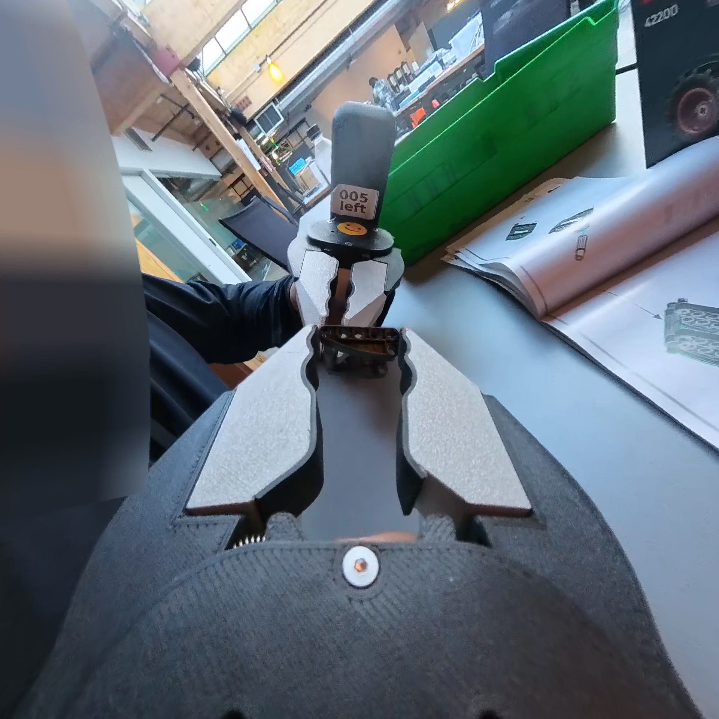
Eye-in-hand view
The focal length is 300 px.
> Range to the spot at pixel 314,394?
From where the picture was taken, the spot at pixel 314,394 is about 9.4 cm away.
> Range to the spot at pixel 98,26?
From where the picture was taken, the spot at pixel 98,26 is about 311.3 cm away.
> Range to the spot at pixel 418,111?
From where the picture was taken, the spot at pixel 418,111 is about 402.4 cm away.
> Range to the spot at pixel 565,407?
From where the picture was taken, the spot at pixel 565,407 is about 15.3 cm away.
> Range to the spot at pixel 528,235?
From where the picture was taken, the spot at pixel 528,235 is about 25.9 cm away.
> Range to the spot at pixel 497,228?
From where the picture was taken, the spot at pixel 497,228 is about 30.8 cm away.
